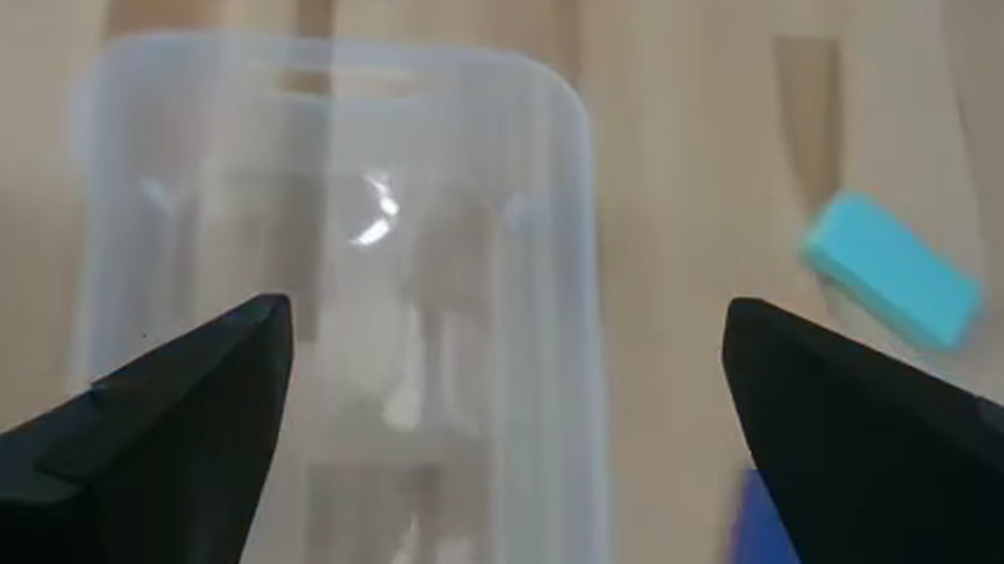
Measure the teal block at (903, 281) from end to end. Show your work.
Real span ~ 7.0 cm
Edges: (819, 216), (967, 330)
Apparent span = sqrt((967 - 819)**2 + (330 - 216)**2) = 187 px
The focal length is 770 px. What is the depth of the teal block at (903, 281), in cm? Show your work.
Depth = focal length * real span / apparent span = 770 * 7.0 / 187 = 28.8 cm
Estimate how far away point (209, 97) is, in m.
0.290
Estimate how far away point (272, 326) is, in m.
0.096
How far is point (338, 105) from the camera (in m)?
0.295
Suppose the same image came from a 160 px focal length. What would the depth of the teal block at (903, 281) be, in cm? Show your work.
Depth = focal length * real span / apparent span = 160 * 7.0 / 187 = 6.0 cm
